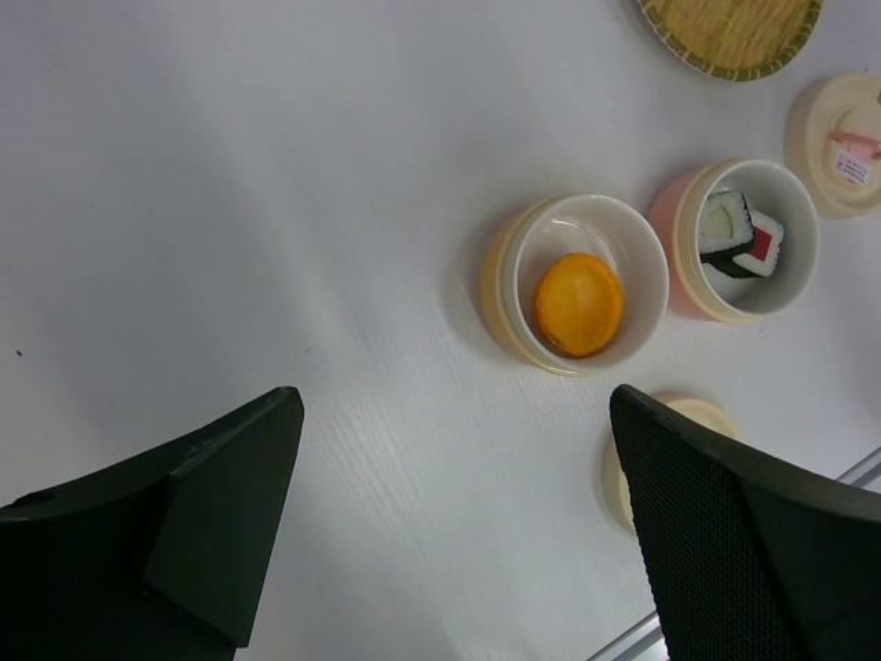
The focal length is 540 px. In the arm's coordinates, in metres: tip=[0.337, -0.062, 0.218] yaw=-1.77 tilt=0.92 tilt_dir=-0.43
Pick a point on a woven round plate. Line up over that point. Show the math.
Woven round plate: at (733, 40)
Going straight down, the gripper lands at: (366, 365)
Gap right in the image ≈ 0.274 m
Gap up in the image ≈ 0.242 m
Image right, in the arm's axes = (cos(yaw), sin(yaw)) = (cos(-1.77), sin(-1.77)) = (-0.198, -0.980)
Image up, in the arm's axes = (-sin(yaw), cos(yaw)) = (0.980, -0.198)
Move = gap right × image right + gap up × image up = 0.274 × (-0.198, -0.980) + 0.242 × (0.980, -0.198) = (0.183, -0.316) m
Goal = tip + move = (0.337, -0.062) + (0.183, -0.316) = (0.520, -0.378) m
Distance to move = √(0.183² + (-0.316)²) = 0.365 m
Lined up to begin with (within 0.02 m)? 0.365 ≥ 0.02, so no
